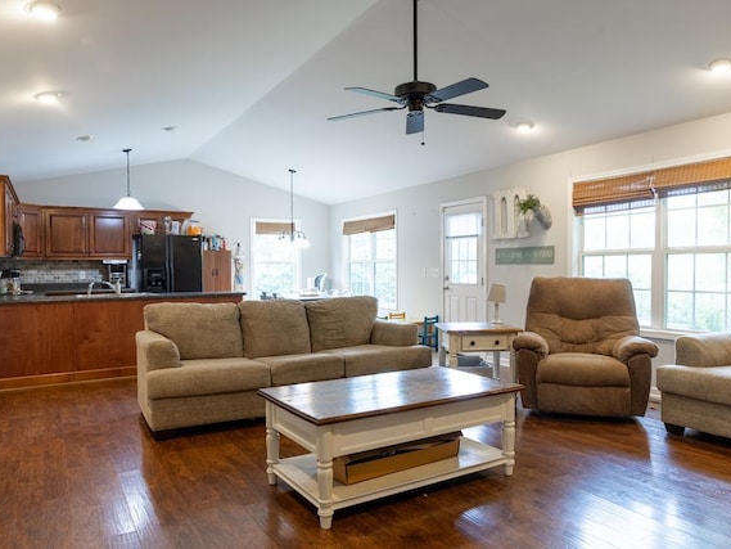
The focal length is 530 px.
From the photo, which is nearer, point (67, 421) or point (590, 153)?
point (67, 421)

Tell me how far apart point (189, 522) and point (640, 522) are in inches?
79.2

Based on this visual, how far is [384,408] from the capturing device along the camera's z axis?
8.03 ft

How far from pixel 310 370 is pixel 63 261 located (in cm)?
542

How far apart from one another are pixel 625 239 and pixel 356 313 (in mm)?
2659

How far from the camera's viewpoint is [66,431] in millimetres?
3790

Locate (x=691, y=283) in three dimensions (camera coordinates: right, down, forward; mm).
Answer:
(2811, 77, 4481)

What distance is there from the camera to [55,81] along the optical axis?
3866 mm

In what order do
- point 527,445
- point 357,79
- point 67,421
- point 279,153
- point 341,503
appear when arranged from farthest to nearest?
point 279,153, point 357,79, point 67,421, point 527,445, point 341,503

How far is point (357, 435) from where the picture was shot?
7.88ft

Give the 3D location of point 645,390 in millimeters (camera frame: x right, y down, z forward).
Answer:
(2020, 834, 3757)

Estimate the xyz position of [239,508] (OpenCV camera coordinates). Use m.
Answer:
(-0.60, 1.11, 2.52)

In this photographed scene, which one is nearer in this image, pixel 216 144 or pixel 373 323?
pixel 373 323

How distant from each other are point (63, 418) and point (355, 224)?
573 centimetres

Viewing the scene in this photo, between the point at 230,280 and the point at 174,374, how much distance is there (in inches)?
195

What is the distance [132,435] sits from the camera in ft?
12.1

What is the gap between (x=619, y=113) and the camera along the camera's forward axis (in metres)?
4.43

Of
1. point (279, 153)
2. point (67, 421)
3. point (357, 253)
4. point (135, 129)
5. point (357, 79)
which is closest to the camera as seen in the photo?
point (67, 421)

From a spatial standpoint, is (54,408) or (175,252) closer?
(54,408)

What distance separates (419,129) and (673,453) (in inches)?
105

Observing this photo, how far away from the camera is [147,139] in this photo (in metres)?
6.59

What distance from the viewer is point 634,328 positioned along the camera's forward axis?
4190 millimetres

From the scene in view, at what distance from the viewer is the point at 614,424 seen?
3785 mm
